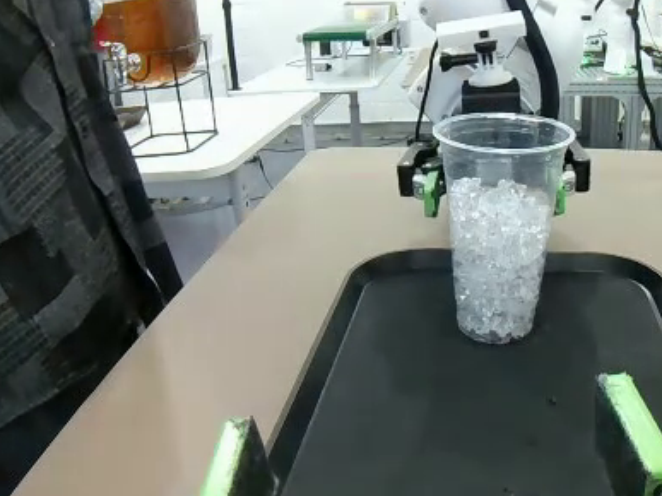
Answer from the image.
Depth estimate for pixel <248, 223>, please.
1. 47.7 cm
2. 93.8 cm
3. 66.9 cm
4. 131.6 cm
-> 3
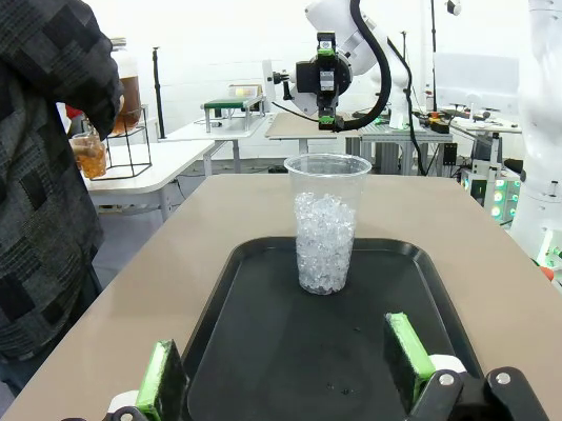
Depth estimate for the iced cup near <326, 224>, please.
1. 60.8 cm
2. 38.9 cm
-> 2
